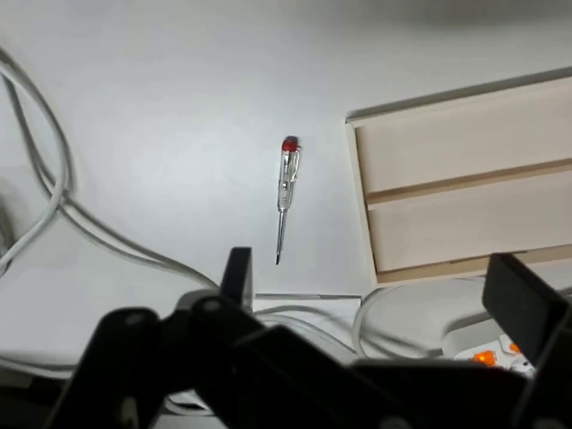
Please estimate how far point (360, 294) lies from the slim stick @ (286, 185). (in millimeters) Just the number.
155
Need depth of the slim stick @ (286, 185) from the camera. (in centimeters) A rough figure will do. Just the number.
46
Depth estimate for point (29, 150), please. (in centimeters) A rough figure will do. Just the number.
46
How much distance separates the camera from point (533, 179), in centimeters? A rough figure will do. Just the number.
44
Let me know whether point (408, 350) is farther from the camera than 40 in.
No.
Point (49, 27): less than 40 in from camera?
Yes.
